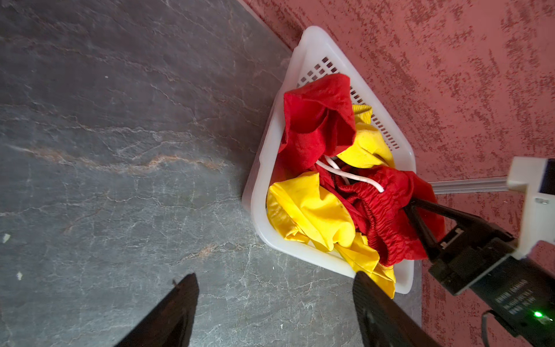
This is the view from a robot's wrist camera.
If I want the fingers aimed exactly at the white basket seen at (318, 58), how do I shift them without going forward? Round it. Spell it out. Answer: Seven centimetres right, then ten centimetres up
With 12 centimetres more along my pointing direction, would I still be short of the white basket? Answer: Yes
